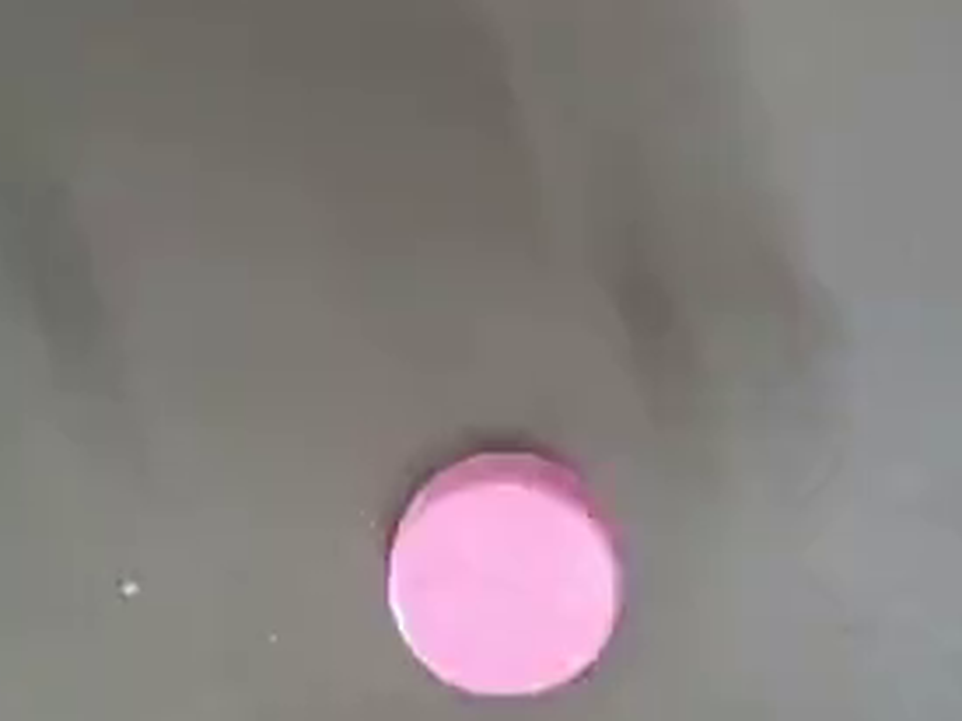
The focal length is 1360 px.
pink cap pixel: (505, 579)
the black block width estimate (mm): Not in frame
